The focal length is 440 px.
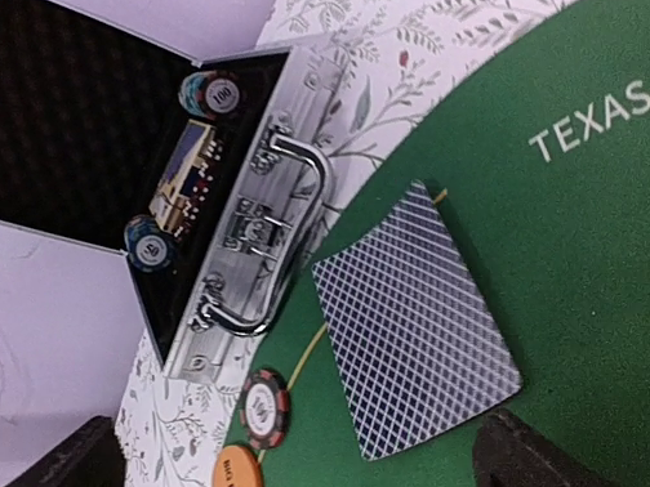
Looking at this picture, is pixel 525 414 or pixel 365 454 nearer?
pixel 525 414

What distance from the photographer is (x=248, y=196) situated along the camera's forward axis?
22.6cm

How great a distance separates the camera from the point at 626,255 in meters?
0.098

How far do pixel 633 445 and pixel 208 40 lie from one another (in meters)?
0.450

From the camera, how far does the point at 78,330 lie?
0.424 metres

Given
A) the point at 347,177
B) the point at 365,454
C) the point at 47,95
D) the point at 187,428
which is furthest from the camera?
the point at 47,95

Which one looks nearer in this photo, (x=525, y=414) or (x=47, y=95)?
(x=525, y=414)

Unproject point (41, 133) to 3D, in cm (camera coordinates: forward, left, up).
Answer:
(32.0, 24.7, 9.4)

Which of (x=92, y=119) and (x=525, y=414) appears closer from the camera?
(x=525, y=414)

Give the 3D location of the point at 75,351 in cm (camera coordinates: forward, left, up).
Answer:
(42.9, 27.7, -12.5)

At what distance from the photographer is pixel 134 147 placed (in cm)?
38.0

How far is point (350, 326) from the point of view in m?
0.166

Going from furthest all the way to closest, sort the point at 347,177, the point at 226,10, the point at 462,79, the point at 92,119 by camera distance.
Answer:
the point at 226,10
the point at 92,119
the point at 347,177
the point at 462,79

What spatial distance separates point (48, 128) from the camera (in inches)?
12.72

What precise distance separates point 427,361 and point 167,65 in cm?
35.9

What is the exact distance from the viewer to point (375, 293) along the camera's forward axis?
0.162m

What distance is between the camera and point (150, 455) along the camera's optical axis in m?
0.313

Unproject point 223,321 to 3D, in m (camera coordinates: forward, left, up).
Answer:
(0.221, 0.052, -0.041)

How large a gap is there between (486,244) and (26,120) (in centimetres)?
36.8

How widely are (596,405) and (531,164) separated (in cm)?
7.5

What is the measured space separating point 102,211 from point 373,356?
326 millimetres

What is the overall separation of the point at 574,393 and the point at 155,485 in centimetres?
31.3

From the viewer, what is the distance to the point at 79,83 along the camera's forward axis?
328mm
